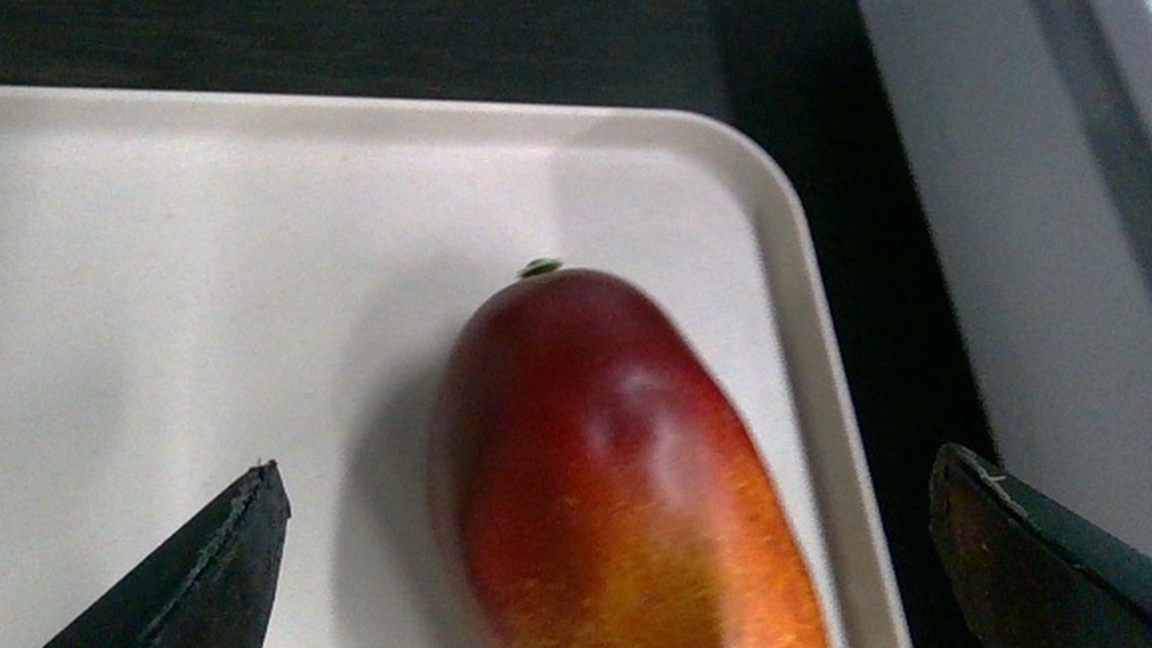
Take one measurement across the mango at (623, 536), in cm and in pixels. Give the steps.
Real size ≈ 5.5 cm
Edges: (472, 596), (769, 479)
Size in the image = sqrt((769 - 472)^2 + (596 - 479)^2) = 319 px
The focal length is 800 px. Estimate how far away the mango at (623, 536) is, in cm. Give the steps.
Depth = focal length * real size / size in the image = 800 * 5.5 / 319 = 13.8 cm
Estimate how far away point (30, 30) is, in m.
0.205
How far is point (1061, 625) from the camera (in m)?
0.079
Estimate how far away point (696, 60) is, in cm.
24.0
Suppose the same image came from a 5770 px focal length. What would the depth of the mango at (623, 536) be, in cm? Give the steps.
Depth = focal length * real size / size in the image = 5770 * 5.5 / 319 = 99.5 cm
